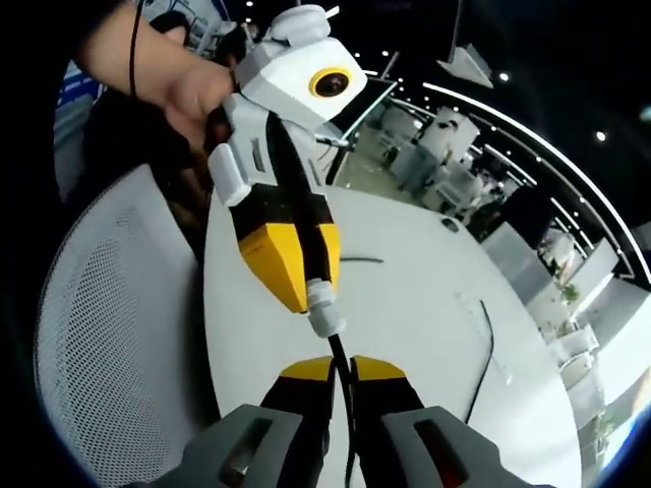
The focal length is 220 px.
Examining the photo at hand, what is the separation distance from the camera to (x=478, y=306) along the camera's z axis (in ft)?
1.750

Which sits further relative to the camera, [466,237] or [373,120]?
[373,120]

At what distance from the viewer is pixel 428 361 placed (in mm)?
328

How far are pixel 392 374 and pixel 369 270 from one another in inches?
14.53

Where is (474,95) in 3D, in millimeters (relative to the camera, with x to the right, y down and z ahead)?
(2811, -3177, 2761)

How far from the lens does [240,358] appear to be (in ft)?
0.731

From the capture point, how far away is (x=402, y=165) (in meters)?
3.609

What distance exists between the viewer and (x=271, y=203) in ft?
0.334

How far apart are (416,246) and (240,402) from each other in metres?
0.589

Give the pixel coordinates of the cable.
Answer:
(335, 345)

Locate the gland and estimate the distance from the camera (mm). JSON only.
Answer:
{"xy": [323, 311], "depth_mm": 111}

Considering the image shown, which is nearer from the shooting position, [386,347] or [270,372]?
[270,372]

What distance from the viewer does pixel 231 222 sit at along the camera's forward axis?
38.0cm

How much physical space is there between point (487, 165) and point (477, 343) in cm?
348.6

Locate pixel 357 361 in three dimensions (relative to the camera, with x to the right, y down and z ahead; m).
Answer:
(0.011, 0.054, 0.097)

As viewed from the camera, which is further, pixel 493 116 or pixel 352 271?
pixel 493 116

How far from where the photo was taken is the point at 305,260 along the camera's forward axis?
0.420 feet

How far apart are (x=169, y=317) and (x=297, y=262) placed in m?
0.230

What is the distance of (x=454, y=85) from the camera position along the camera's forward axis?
2994 millimetres
